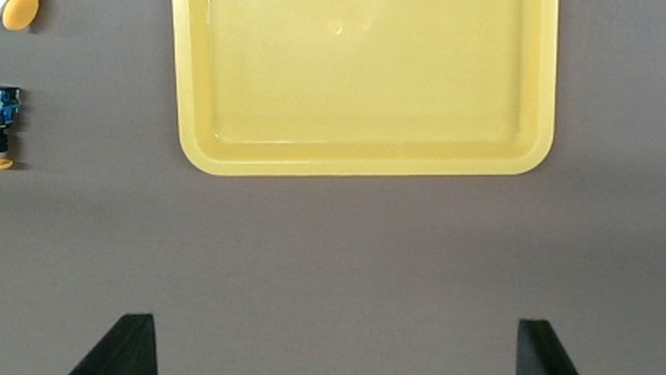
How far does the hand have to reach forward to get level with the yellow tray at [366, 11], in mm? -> 410 mm
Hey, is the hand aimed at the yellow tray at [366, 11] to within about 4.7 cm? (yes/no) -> no
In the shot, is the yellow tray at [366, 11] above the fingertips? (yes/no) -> yes
